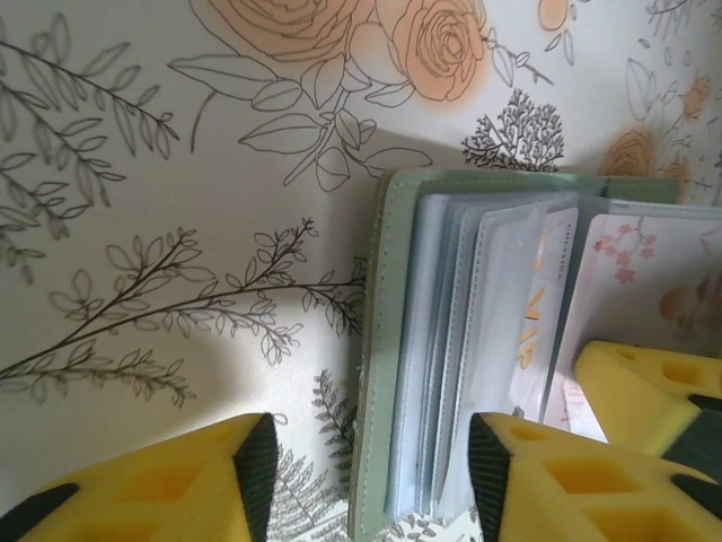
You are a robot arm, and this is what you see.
Based on this photo, what's the distance between the table seen at <169, 226> and the card holder seen at <376, 373>? Measure in inches.

approximately 2.4 in

Say whether the table seen at <169, 226> is located less than 2 in from the camera that shot this. (Y/N)

N

how far away is the surface at <344, 398> from the surface at <568, 351>
Measure in inches.

approximately 3.2 in

How far into the scene is the card holder seen at <376, 373>, counting from the camera? Measure in inches.

approximately 4.5 in

How far is the surface at <443, 269> located from the surface at <389, 337>? Measure in inches.

approximately 0.9 in

How far is the surface at <485, 459> from where the picture was taken? Measure in inches.

approximately 3.2 in

So how far away from us is the surface at <568, 351> in this picture? Measure in inches.

approximately 5.9 in

How far does the surface at <123, 403> lie from the point of view of this shot? Measure in inches.

approximately 3.5 in

